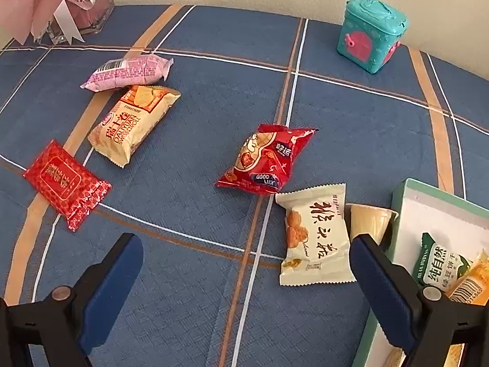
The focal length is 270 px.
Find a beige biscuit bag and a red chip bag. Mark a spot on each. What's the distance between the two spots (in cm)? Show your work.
Beige biscuit bag: at (142, 107), depth: about 26.1 cm
Red chip bag: at (261, 167), depth: about 21.4 cm
Offset across the image: about 13.1 cm
Depth offset = 26.1 - 21.4 = 4.7 cm
Straight-line distance = sqrt(offset across the image^2 + depth offset^2) = sqrt(13.1^2 + 4.7^2) = 13.9 cm
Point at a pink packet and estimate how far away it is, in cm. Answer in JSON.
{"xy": [145, 69], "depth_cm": 27.6}
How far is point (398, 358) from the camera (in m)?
0.150
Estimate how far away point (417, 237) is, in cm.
22.4
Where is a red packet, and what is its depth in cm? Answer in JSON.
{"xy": [66, 184], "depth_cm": 23.5}
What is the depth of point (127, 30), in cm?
38.7
